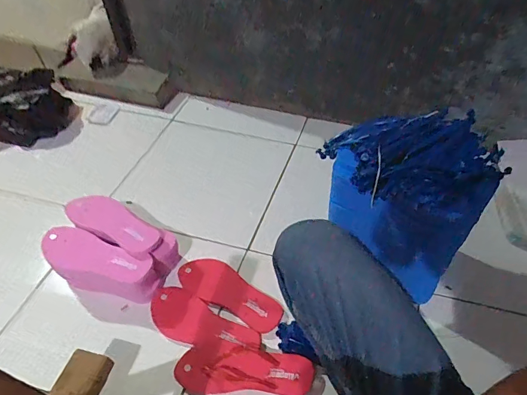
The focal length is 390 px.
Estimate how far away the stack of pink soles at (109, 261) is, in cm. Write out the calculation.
Opposite edges: (41, 243), (156, 288)
True span: about 26.0 cm
Span in pixels = sqrt((156 - 41)^2 + (288 - 243)^2) = 123 px
Depth = focal length * true span / span in pixels = 390 * 26.0 / 123 = 82.4 cm
